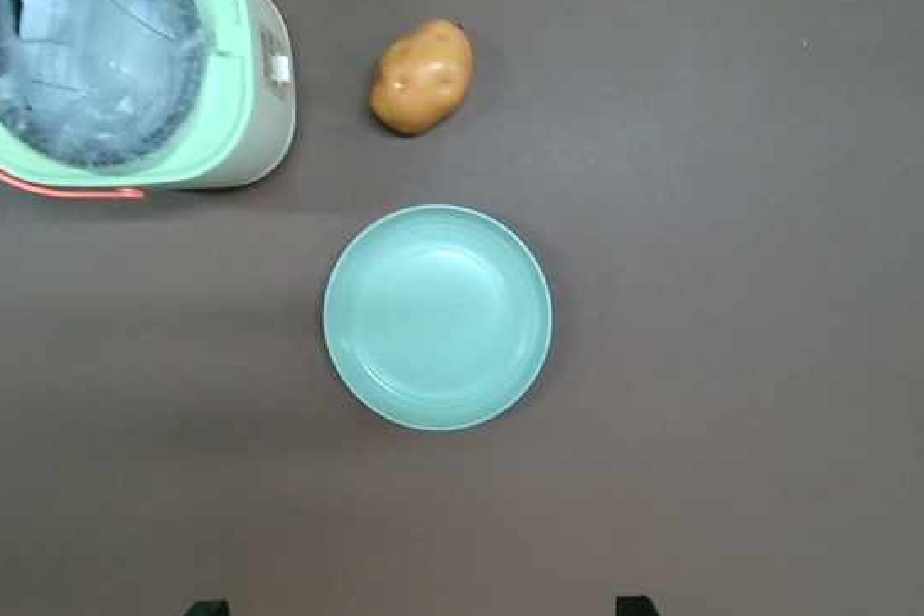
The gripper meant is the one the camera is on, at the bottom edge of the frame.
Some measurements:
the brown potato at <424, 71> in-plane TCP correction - left 0.028 m and up 0.233 m
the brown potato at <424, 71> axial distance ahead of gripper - 0.370 m
